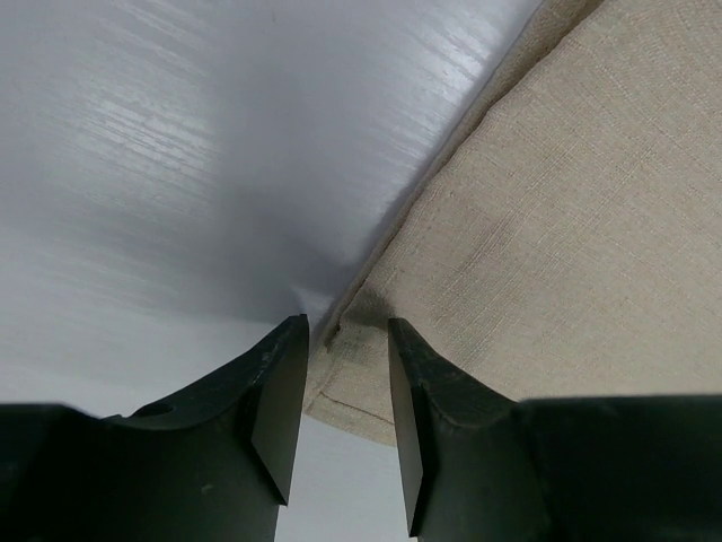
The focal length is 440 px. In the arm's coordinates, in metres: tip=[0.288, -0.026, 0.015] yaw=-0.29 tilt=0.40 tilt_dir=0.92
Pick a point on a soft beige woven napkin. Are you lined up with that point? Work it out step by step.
Soft beige woven napkin: pixel (555, 260)
Where the gripper would land: (344, 311)
Error right in the picture ≈ 0.077 m
Error up in the picture ≈ 0.015 m
Picture right, in the arm's axes = (cos(yaw), sin(yaw)) = (cos(-0.29), sin(-0.29)) = (0.958, -0.286)
Picture up, in the arm's axes = (-sin(yaw), cos(yaw)) = (0.286, 0.958)
Move = error right × picture right + error up × picture up = 0.077 × (0.958, -0.286) + 0.015 × (0.286, 0.958) = (0.078, -0.008) m
Goal = tip + move = (0.288, -0.026) + (0.078, -0.008) = (0.366, -0.034) m
Distance to move = √(0.078² + (-0.008)²) = 0.078 m
Lined up (within 0.02 m)? 0.078 ≥ 0.02, so no
